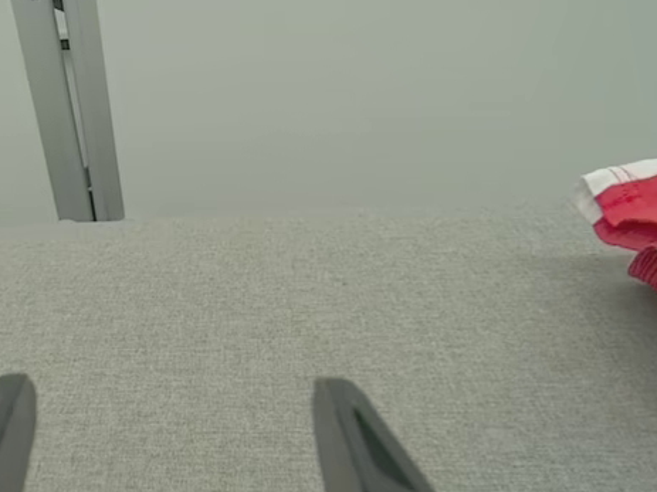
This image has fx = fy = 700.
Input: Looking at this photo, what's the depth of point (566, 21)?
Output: Approximately 28.8 inches
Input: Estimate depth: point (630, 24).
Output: Approximately 29.2 inches
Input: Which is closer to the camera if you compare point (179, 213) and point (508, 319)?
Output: Point (508, 319)
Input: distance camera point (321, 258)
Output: Approximately 15.1 inches
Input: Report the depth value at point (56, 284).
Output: Approximately 13.7 inches
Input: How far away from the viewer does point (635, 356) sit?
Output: Approximately 12.2 inches
